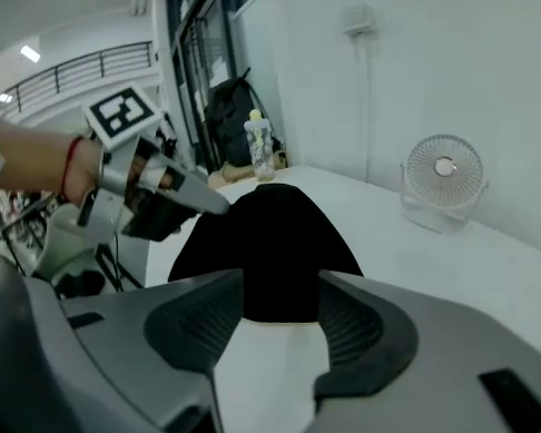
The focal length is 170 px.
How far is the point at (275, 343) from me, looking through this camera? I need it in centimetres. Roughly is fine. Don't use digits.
Seventeen centimetres.

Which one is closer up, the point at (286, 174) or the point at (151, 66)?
The point at (286, 174).

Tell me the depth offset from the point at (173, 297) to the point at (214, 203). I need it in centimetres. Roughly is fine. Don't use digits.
Thirteen centimetres.

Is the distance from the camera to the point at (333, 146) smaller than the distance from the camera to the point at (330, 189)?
No.

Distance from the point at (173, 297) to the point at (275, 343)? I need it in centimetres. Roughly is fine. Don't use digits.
Seventeen centimetres.

